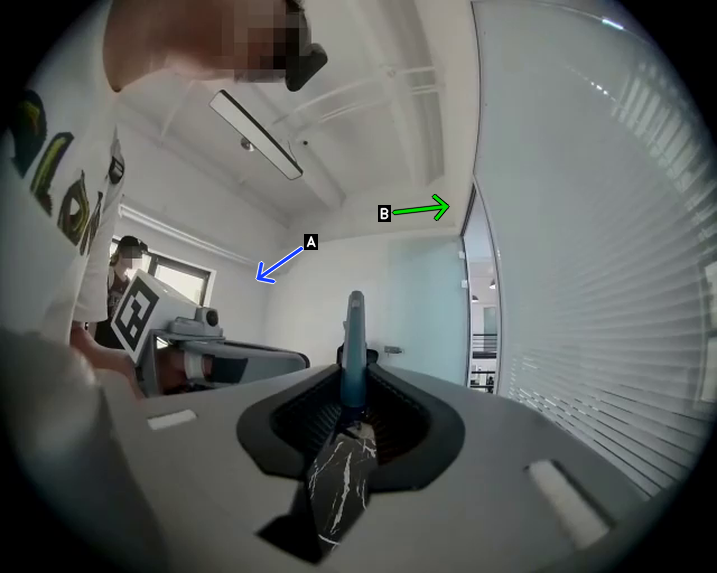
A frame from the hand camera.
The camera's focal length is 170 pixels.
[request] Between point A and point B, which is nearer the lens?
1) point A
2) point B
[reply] 2) point B
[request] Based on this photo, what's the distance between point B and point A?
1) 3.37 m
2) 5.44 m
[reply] 1) 3.37 m
